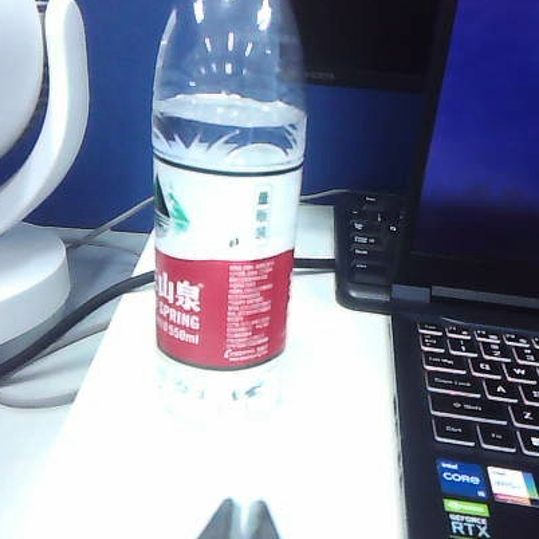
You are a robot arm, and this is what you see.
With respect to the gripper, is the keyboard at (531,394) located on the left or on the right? That's right.
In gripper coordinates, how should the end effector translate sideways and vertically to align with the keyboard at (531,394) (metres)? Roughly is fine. Move the gripper 0.12 m to the right and 0.13 m down.
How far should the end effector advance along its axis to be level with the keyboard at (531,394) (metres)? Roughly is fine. 0.18 m more.
